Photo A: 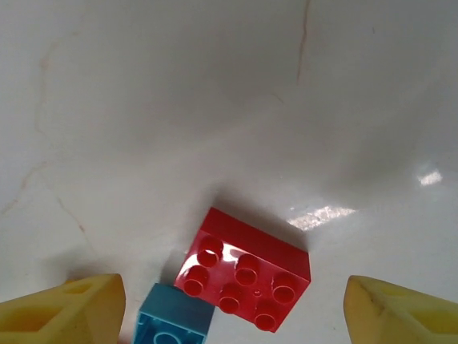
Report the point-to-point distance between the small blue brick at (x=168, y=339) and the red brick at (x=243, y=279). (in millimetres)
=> approx. 54mm
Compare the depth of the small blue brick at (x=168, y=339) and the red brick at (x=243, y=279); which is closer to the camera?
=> the red brick
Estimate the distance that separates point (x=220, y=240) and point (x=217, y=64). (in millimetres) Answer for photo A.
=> approx. 66mm
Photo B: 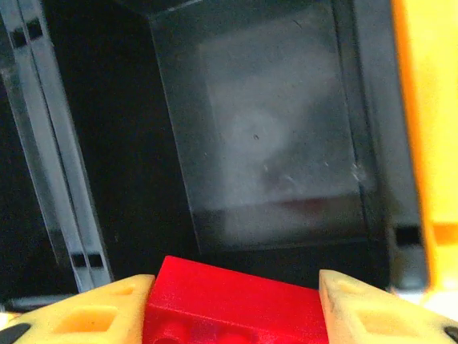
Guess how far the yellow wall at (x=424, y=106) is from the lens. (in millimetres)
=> approx. 81mm
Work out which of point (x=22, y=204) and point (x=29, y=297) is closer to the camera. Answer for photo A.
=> point (x=29, y=297)
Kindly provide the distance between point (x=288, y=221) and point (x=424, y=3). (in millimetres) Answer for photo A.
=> approx. 89mm
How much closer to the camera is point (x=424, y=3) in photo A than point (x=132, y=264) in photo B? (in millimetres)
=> 37mm
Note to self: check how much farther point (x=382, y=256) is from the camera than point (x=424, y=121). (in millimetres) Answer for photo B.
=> approx. 25mm
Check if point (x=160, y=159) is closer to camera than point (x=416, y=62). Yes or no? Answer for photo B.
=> no
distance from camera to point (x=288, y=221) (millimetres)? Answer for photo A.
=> approx. 133mm
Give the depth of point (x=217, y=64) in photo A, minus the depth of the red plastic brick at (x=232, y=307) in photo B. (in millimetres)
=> 39mm
